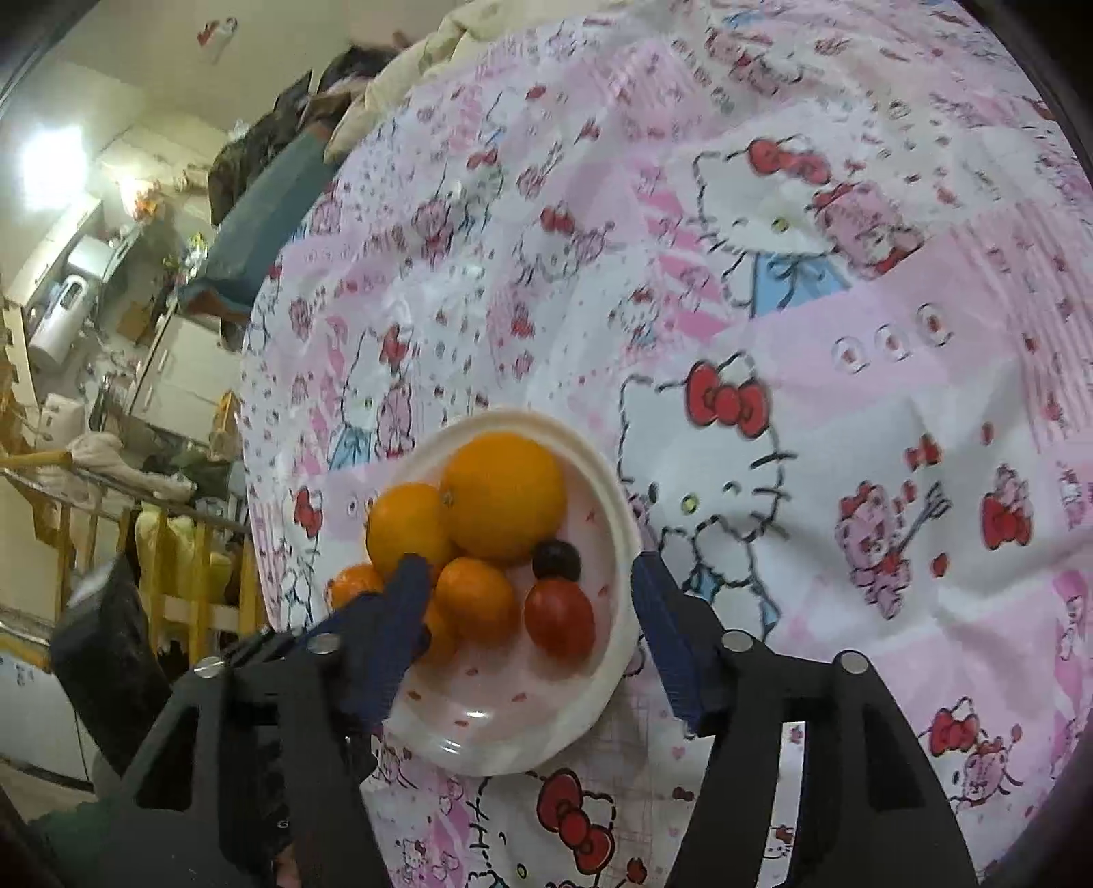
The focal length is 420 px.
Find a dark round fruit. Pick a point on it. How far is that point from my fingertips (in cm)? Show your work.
Where the fingertips would meet: at (533, 571), depth ≈ 12.9 cm
Dark round fruit: at (555, 559), depth ≈ 18.6 cm
Forward = object depth - fingertip depth = 18.6 - 12.9 = 5.7 cm
Right of the fingertips ≈ 1.1 cm
Down from the fingertips ≈ 1.1 cm
Total distance = √(forward² + right² + down²) = √(5.7² + 1.1² + 1.1²) = 5.9 cm
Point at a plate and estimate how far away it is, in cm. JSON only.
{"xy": [491, 713], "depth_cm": 18.8}
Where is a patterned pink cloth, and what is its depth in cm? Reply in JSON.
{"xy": [787, 251], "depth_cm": 15.9}
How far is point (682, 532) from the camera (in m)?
0.159
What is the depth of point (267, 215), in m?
0.445
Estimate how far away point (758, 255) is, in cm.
17.0
